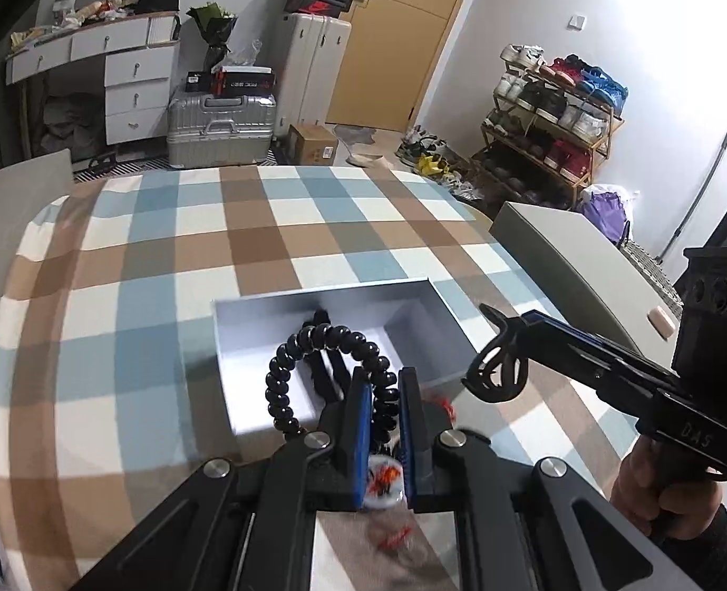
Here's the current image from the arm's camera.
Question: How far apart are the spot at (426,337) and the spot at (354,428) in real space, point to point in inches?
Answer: 8.4

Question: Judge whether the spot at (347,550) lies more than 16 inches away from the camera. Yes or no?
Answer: no

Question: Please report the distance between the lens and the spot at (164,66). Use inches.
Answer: 38.2

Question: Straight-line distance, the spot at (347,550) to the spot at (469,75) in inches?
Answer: 96.7

